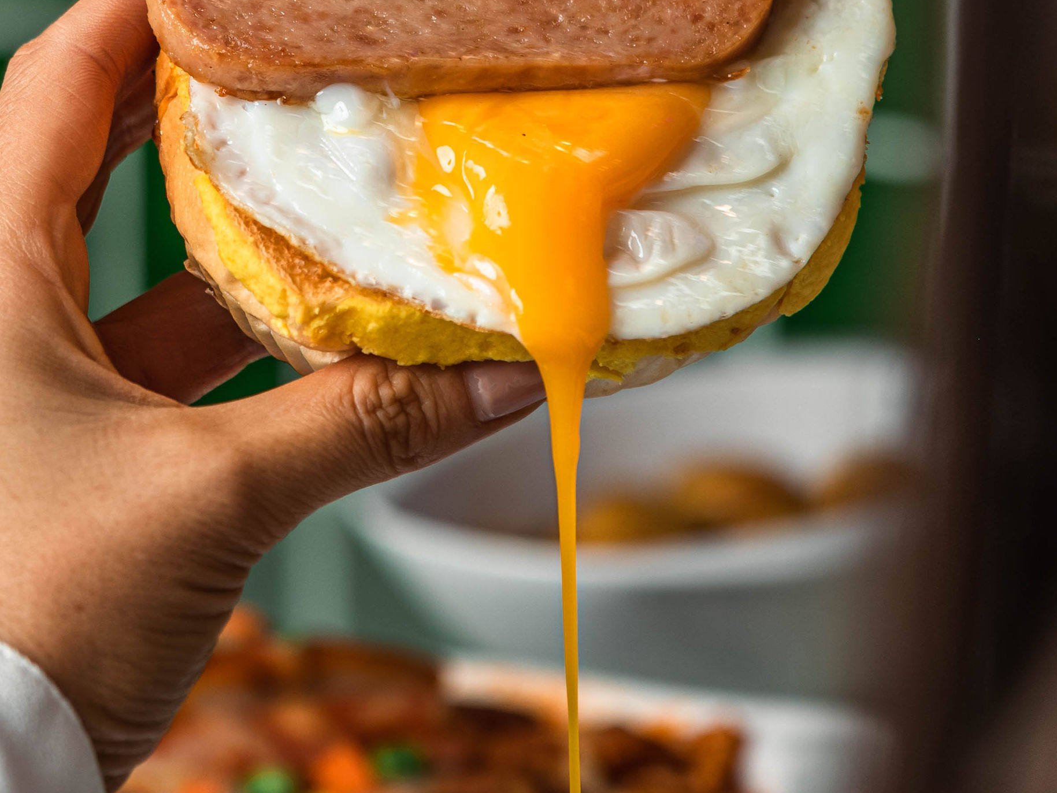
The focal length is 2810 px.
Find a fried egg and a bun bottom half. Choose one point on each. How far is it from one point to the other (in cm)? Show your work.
Fried egg: pixel (649, 171), depth ≈ 41.4 cm
Bun bottom half: pixel (381, 317), depth ≈ 40.3 cm
Difference in the image plane ≈ 4.4 cm
Depth difference = 41.4 − 40.3 = 1.1 cm
Total distance = √(difference in the image plane² + depth difference²) = √(4.4² + 1.1²) = 4.5 cm
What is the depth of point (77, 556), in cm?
37.9
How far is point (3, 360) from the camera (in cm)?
39.1
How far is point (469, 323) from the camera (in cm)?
40.2
